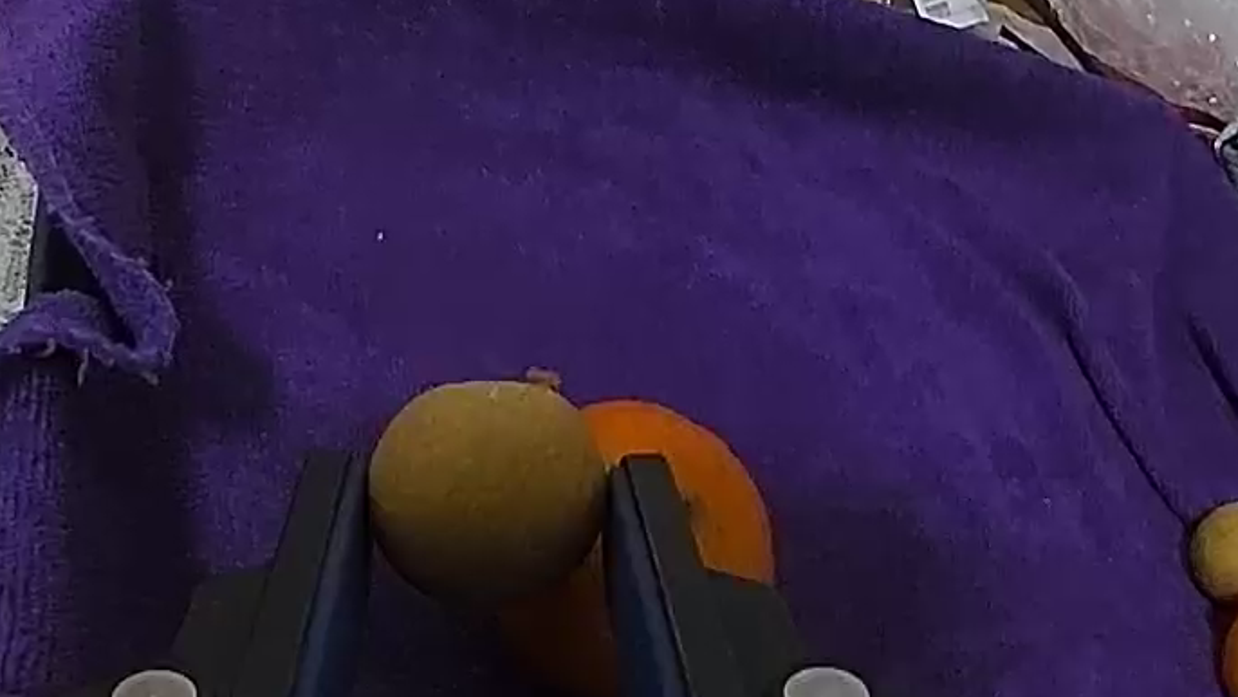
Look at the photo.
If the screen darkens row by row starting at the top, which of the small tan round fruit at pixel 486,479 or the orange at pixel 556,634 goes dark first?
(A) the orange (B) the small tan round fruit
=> (B) the small tan round fruit
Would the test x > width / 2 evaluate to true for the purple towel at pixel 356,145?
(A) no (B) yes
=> (A) no
